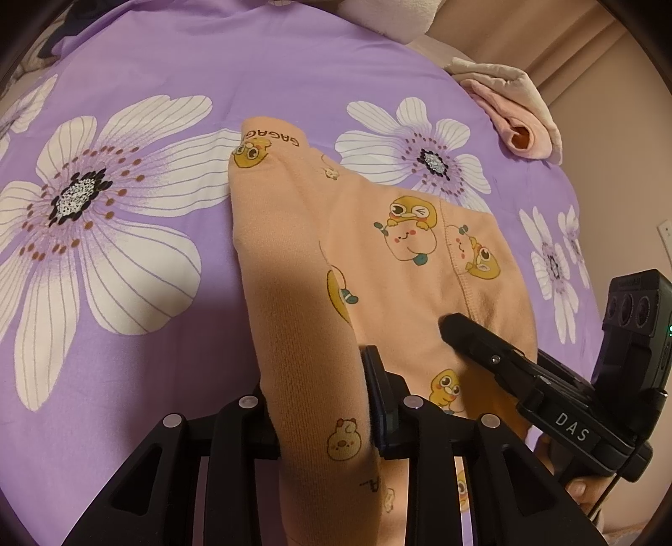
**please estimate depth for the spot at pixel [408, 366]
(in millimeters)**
~121 millimeters

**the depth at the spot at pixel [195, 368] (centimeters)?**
~10.1 centimeters

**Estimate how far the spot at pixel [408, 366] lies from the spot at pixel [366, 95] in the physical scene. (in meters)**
~0.308 meters

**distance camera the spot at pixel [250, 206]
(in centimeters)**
~9.7 centimeters

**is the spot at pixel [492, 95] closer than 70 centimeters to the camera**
Yes

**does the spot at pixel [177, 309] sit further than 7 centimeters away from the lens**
Yes

